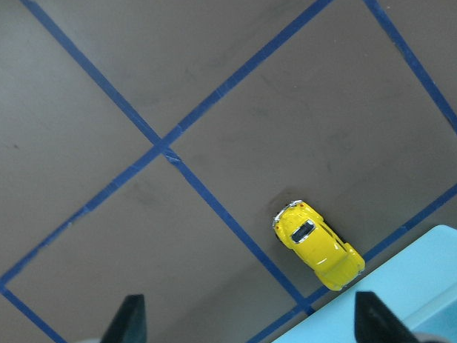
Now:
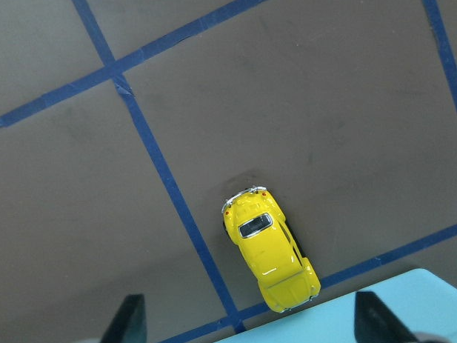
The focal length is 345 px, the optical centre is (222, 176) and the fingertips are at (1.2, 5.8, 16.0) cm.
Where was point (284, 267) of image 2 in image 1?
[332, 255]
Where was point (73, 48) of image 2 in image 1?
[127, 139]
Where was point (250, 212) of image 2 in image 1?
[295, 222]
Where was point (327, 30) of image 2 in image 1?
[315, 69]
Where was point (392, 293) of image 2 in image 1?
[421, 251]
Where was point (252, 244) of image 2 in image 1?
[304, 246]
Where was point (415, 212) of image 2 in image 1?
[422, 183]
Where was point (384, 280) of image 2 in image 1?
[413, 242]
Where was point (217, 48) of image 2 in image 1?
[235, 107]
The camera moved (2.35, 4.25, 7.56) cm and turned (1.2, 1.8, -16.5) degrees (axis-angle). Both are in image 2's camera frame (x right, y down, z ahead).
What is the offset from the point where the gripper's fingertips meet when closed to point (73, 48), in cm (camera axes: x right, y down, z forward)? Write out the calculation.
Same point in image 1: (127, 139)
Lens distortion: small
Corrected for the turn = (127, 139) rotated by (-1.2, -1.8, 16.5) degrees = (129, 119)
Disparity in y = 119 − 48 = 71 px
Pixels from centre = 119 − 176 = -57 px
Depth = (focal length × move down − pixels from centre × move ahead) ÷ disparity = (345 × 4.25 − (-57) × 7.56) ÷ 71 = (1466.25 − (-430.92)) ÷ 71 = 1897.17 ÷ 71 = 26.7 cm
Right of the camera = (x − centre x) × depth ÷ focal length = (73 − 222) × 26.7 ÷ 345 = -11.5 cm
Down from the camera = (y − centre y) × depth ÷ focal length = (48 − 176) × 26.7 ÷ 345 = -9.9 cm
Offset = (right, down, depth) − fingertips = (-11.5, -9.9, 26.7) − (1.2, 5.8, 16.0) = (-12.7, -15.7, 10.7) cm
Between the fingers? no
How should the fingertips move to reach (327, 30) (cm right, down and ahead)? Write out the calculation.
Same point in image 1: (315, 69)
Lens distortion: small
Corrected for the turn = (315, 69) rotated by (-1.2, -1.8, 16.5) degrees = (328, 106)
Disparity in y = 106 − 30 = 76 px
Pixels from centre = 106 − 176 = -70 px
Depth = (focal length × move down − pixels from centre × move ahead) ÷ disparity = (345 × 4.25 − (-70) × 7.56) ÷ 76 = (1466.25 − (-529.2)) ÷ 76 = 1995.45 ÷ 76 = 26.3 cm
Right of the camera = (x − centre x) × depth ÷ focal length = (327 − 222) × 26.3 ÷ 345 = 8.0 cm
Down from the camera = (y − centre y) × depth ÷ focal length = (30 − 176) × 26.3 ÷ 345 = -11.1 cm
Offset = (right, down, depth) − fingertips = (8.0, -11.1, 26.3) − (1.2, 5.8, 16.0) = (6.8, -16.9, 10.3) cm
Between the fingers? no
